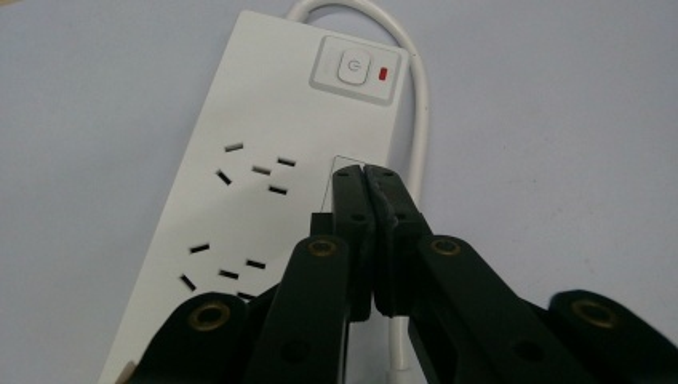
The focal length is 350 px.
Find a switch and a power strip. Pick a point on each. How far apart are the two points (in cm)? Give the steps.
Switch: at (354, 66), depth: about 15.7 cm
Power strip: at (264, 127), depth: about 15.0 cm
Difference in the image plane: about 4.8 cm
Depth difference = 15.7 - 15.0 = 0.7 cm
Total distance = sqrt(difference in the image plane^2 + depth difference^2) = sqrt(4.8^2 + 0.7^2) = 4.9 cm
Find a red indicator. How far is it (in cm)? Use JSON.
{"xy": [384, 76], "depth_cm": 15.7}
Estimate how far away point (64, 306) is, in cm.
15.0
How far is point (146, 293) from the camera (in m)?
0.130
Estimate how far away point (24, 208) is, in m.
0.159
